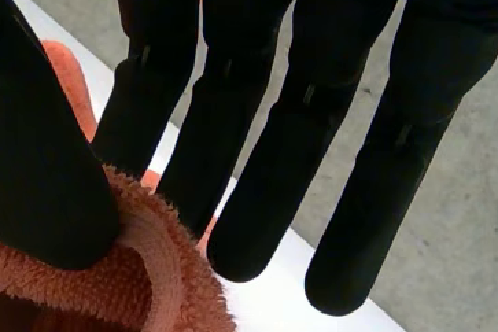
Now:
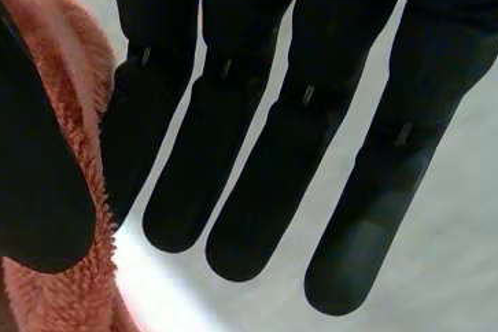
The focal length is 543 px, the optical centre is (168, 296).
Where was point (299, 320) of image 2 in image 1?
[419, 238]
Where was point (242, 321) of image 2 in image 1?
hidden
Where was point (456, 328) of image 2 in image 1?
out of view
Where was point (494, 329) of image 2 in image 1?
out of view
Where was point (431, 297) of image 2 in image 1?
out of view
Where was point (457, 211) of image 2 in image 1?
out of view
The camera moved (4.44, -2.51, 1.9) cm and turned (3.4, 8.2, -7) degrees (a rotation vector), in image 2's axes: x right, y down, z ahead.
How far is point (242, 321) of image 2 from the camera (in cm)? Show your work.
Same point in image 1: hidden, so can't triangulate
Depth ~ 62.5 cm
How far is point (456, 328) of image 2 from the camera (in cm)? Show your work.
Same point in image 1: out of view, so can't triangulate
Depth ~ 54.5 cm
